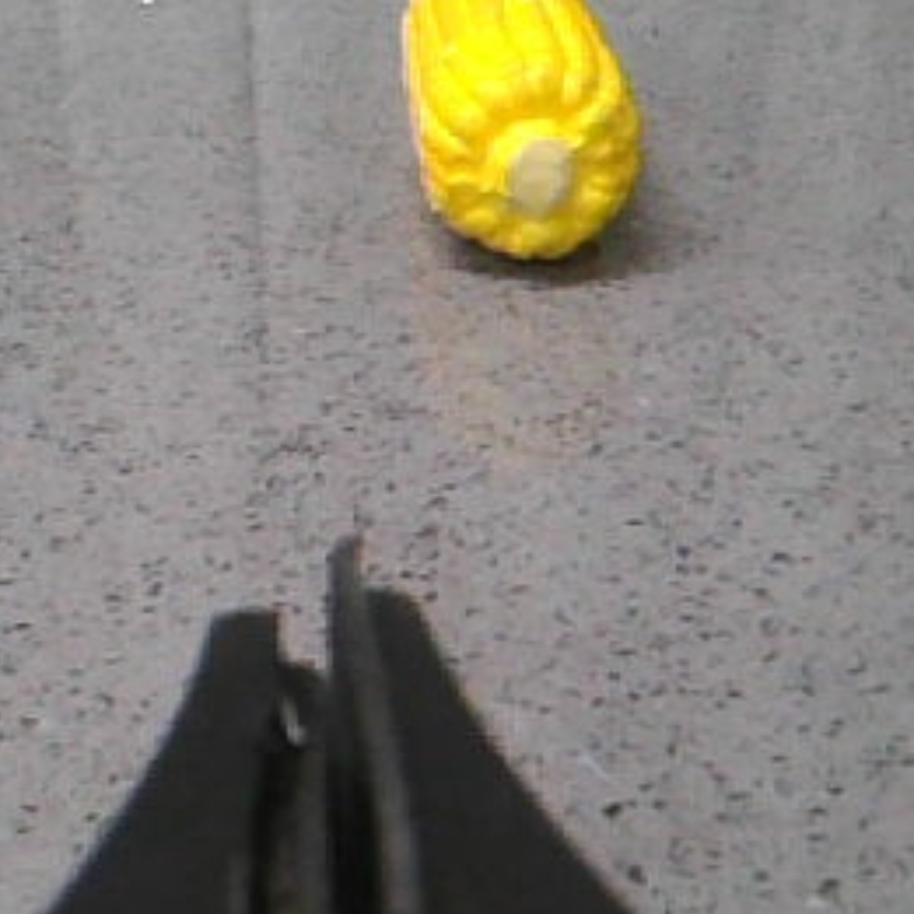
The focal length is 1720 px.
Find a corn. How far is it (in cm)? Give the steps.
Position in the image: (520, 103)
Edge pixels: (413, 106), (624, 77)
Apparent size = sqrt((624 - 413)^2 + (106 - 77)^2) = 213 px
Physical size: about 4.6 cm
Depth = focal length * physical size / apparent size = 1720 * 4.6 / 213 = 37.1 cm
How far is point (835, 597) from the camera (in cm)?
26.9
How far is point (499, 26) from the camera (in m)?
0.385
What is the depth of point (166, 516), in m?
0.295
